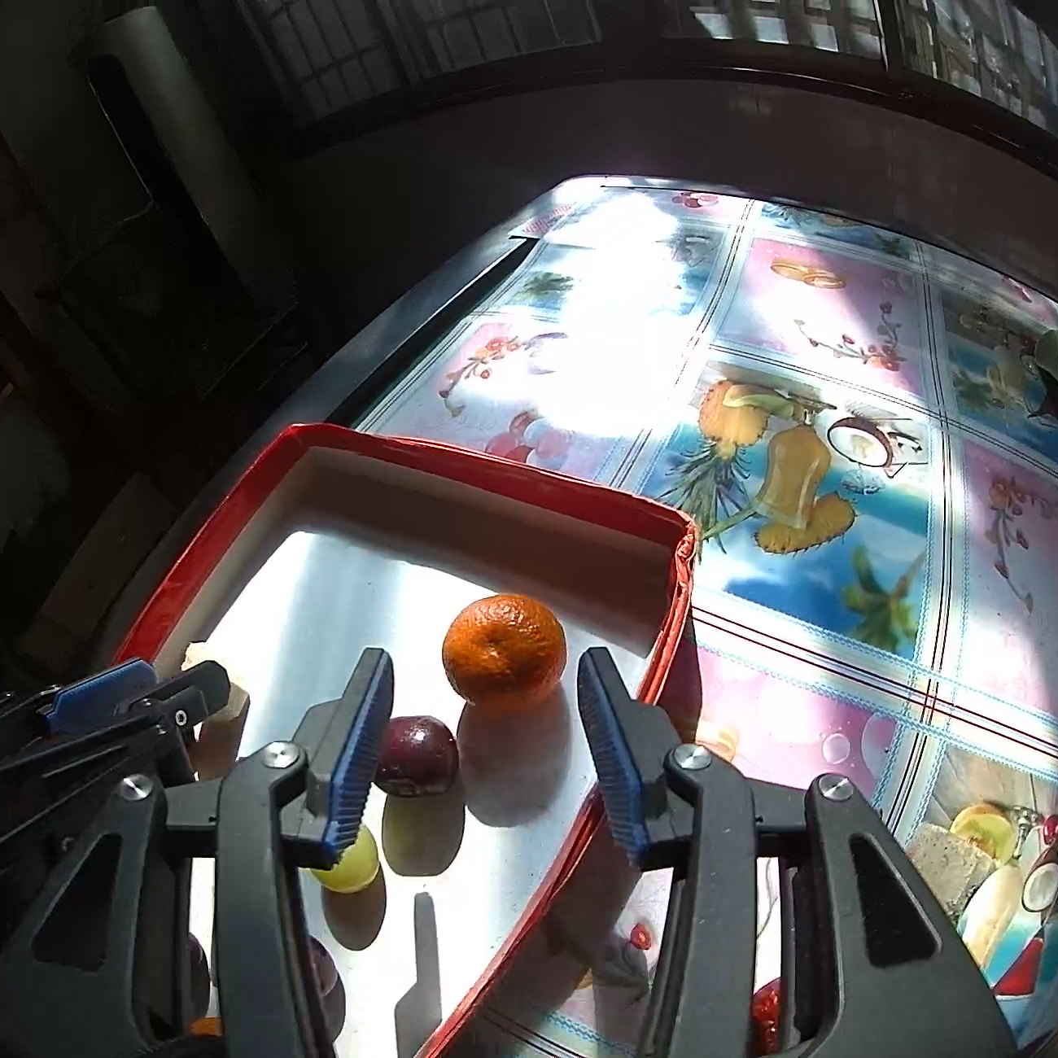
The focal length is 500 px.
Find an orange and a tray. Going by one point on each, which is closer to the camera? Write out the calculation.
Orange: pixel (504, 648), depth ≈ 13.4 cm
Tray: pixel (350, 541), depth ≈ 21.6 cm
Compare the depths: 13.4 < 21.6
Answer: orange
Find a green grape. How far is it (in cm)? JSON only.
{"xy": [355, 872], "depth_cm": 11.9}
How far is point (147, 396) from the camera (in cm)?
125.5
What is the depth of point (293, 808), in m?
0.067
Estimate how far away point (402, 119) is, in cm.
98.8
